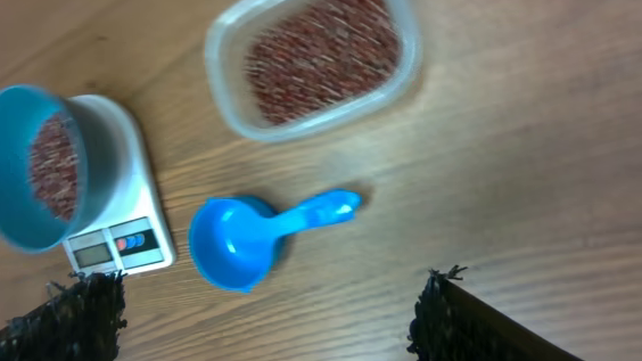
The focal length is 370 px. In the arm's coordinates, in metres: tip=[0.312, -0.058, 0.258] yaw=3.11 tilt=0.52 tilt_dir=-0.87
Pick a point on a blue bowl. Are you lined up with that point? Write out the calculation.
Blue bowl: at (16, 113)
Going straight down, the gripper lands at: (378, 184)
Offset right in the picture ≈ -0.377 m
Offset up in the picture ≈ 0.067 m
Picture right, in the arm's axes = (cos(yaw), sin(yaw)) = (cos(3.11), sin(3.11)) = (-1.000, 0.032)
Picture up, in the arm's axes = (-sin(yaw), cos(yaw)) = (-0.032, -1.000)
Move = offset right · picture right + offset up · picture up = -0.377 · (-1.000, 0.032) + 0.067 · (-0.032, -1.000) = (0.375, -0.079) m
Goal = tip + move = (0.312, -0.058) + (0.375, -0.079) = (0.687, -0.137) m
Distance to move = √(0.375² + (-0.079)²) = 0.383 m
Lined up (within 0.02 m)? 0.383 ≥ 0.02, so no
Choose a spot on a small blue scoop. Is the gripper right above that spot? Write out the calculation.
Small blue scoop: at (238, 232)
Going straight down, the gripper lands at: (378, 184)
Offset right in the picture ≈ -0.134 m
Offset up in the picture ≈ -0.054 m
Picture right, in the arm's axes = (cos(yaw), sin(yaw)) = (cos(3.11), sin(3.11)) = (-1.000, 0.032)
Picture up, in the arm's axes = (-sin(yaw), cos(yaw)) = (-0.032, -1.000)
Move = offset right · picture right + offset up · picture up = -0.134 · (-1.000, 0.032) + (-0.054) · (-0.032, -1.000) = (0.136, 0.050) m
Goal = tip + move = (0.312, -0.058) + (0.136, 0.050) = (0.448, -0.008) m
Distance to move = √(0.136² + 0.050²) = 0.145 m
Lined up (within 0.02 m)? 0.145 ≥ 0.02, so no
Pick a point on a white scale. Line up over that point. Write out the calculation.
White scale: at (124, 241)
Going straight down, the gripper lands at: (378, 184)
Offset right in the picture ≈ -0.285 m
Offset up in the picture ≈ -0.082 m
Picture right, in the arm's axes = (cos(yaw), sin(yaw)) = (cos(3.11), sin(3.11)) = (-1.000, 0.032)
Picture up, in the arm's axes = (-sin(yaw), cos(yaw)) = (-0.032, -1.000)
Move = offset right · picture right + offset up · picture up = -0.285 · (-1.000, 0.032) + (-0.082) · (-0.032, -1.000) = (0.288, 0.073) m
Goal = tip + move = (0.312, -0.058) + (0.288, 0.073) = (0.600, 0.015) m
Distance to move = √(0.288² + 0.073²) = 0.297 m
Lined up to begin with (within 0.02 m)? 0.297 ≥ 0.02, so no
